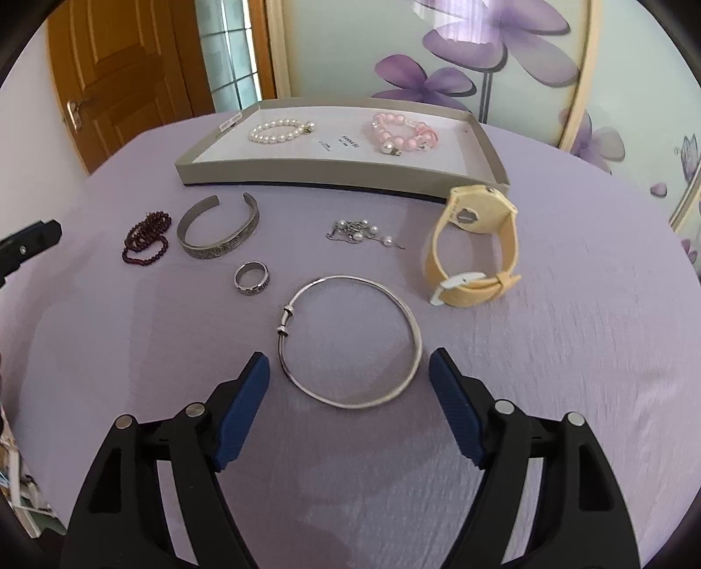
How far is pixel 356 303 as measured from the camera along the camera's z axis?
14.2 centimetres

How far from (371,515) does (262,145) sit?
1.069 feet

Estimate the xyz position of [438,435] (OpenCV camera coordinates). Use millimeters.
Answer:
(39, 67, 101)

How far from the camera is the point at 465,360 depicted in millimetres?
121

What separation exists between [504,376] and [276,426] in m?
0.112

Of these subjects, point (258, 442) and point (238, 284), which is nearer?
point (258, 442)

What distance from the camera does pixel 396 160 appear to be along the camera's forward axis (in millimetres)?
229

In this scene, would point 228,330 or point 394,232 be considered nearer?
point 228,330

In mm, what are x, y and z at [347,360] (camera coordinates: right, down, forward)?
(-1, 36, 124)

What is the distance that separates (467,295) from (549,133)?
769 millimetres

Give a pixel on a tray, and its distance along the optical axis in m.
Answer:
(306, 173), 0.192 m

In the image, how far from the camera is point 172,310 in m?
0.141

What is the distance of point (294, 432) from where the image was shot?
0.103m

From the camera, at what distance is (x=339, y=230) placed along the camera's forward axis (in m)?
0.175

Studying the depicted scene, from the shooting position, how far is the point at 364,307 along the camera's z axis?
0.461 feet

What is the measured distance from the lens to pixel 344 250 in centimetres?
16.4

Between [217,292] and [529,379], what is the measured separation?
0.182 meters

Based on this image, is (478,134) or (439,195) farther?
(478,134)

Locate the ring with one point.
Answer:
(253, 279)
